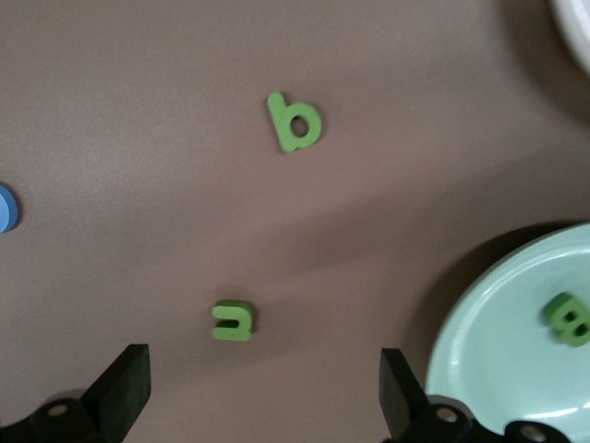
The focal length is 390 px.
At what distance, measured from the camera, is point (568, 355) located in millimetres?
248

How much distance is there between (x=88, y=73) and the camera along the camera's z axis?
21.3 cm

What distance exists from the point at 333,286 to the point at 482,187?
10.5 centimetres

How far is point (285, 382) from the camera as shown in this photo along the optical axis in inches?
10.30

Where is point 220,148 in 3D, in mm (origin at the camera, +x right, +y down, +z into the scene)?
(-42, -42, 223)

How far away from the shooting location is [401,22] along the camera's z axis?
206 millimetres

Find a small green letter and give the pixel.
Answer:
(232, 322)

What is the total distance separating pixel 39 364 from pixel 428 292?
26.1 centimetres

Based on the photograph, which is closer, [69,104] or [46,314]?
[69,104]

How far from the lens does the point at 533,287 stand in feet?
0.77

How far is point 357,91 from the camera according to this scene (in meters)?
0.21

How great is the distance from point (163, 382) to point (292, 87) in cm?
20.8

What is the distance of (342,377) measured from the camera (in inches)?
10.25

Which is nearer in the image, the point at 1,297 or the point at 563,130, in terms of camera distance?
the point at 563,130

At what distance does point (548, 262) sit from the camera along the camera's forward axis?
0.745ft

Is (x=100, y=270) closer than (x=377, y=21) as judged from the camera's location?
No

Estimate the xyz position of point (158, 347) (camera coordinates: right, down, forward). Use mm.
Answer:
(-90, 83, 255)

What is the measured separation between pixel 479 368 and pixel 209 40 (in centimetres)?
25.4
